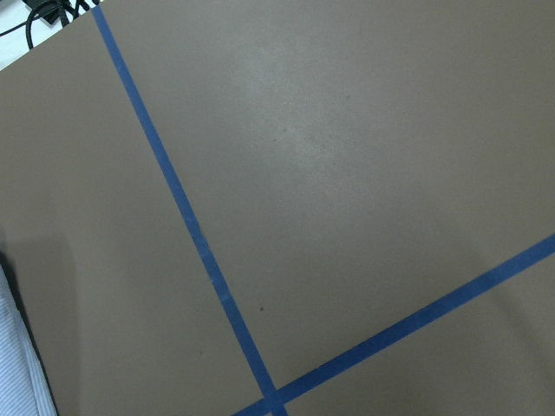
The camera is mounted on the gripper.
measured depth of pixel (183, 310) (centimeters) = 30
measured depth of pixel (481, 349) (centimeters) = 25
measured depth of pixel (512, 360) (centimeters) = 25
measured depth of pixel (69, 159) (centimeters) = 36
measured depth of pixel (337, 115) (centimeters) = 31
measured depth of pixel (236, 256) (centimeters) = 30
